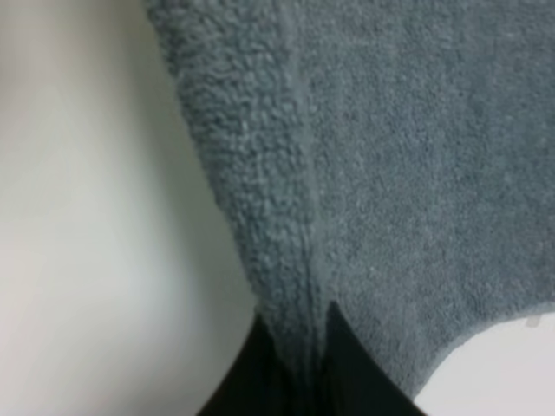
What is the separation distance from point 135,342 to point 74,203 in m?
0.069

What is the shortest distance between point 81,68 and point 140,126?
3.1 centimetres

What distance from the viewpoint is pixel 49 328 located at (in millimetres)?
235

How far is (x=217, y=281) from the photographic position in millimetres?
235

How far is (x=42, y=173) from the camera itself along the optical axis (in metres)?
0.218

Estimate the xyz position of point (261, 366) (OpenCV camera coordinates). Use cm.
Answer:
(-0.3, 2.7, 9.0)

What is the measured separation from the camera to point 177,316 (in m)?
0.240

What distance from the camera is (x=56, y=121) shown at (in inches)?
8.39

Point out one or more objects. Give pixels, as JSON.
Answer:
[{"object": "pale grey hem", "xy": [303, 199]}]

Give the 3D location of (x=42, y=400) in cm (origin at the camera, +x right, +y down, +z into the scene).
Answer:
(-10.7, 8.7, 24.2)

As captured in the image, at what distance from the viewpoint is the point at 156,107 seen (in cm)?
21.4

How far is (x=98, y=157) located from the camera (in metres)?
0.218

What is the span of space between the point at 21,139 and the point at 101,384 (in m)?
0.114

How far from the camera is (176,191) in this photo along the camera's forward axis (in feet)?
0.734

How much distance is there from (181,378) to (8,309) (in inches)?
3.21
